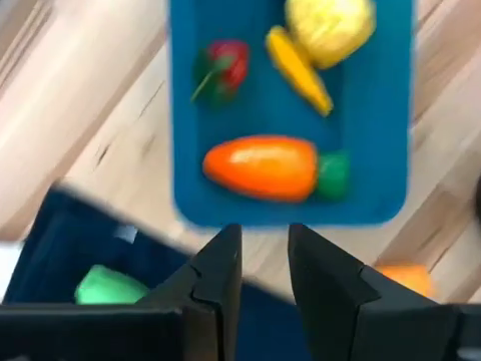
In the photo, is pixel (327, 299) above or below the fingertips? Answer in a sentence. In the photo, pixel (327, 299) is below the fingertips.
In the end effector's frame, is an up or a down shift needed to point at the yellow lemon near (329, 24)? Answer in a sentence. In the gripper's frame, pointing straight at the yellow lemon near (329, 24) requires the gripper to move up.
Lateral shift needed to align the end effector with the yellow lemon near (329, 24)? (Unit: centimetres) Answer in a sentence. The TCP must translate sideways to align with the yellow lemon near (329, 24), by 3.9 cm right.
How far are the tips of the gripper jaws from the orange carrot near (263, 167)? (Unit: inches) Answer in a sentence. The orange carrot near (263, 167) lies roughly 3.7 in from the fingertips.
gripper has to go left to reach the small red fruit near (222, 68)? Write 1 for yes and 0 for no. 1
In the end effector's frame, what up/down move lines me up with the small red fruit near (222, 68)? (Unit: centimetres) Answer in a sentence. The TCP, moving up or down in the tool frame to center on the small red fruit near (222, 68), needs to go 5.4 cm up.
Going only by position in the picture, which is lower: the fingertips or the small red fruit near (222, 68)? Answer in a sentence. The fingertips are lower in the picture.
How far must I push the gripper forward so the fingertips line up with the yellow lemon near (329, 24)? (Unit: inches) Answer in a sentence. In the gripper's forward direction, the gap from the tips to the yellow lemon near (329, 24) measures 4.1 in.
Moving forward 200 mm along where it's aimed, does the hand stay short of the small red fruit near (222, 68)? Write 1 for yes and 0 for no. 0
